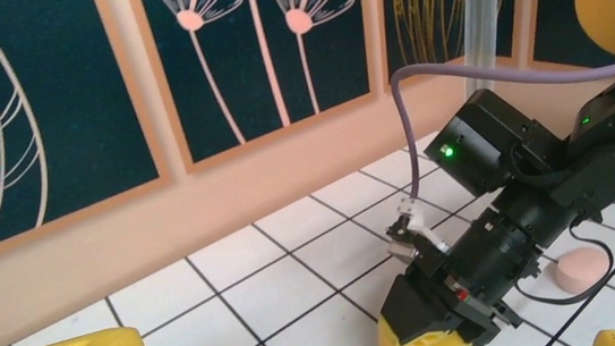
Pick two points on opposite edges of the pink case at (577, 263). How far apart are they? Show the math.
Actual size ≈ 4.3 cm
Edge pixels: (568, 252), (593, 284)
Size in pixels = √((593 - 568)² + (284 - 252)²) = 41 px
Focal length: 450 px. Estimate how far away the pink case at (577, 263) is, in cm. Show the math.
Distance = focal length · actual size / size in pixels = 450 · 4.3 / 41 = 47.2 cm
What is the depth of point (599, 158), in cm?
27.6
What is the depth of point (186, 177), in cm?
56.3
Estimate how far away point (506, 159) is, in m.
0.328
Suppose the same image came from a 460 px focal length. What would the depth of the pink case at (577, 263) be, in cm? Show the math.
Distance = focal length · actual size / size in pixels = 460 · 4.3 / 41 = 48.2 cm
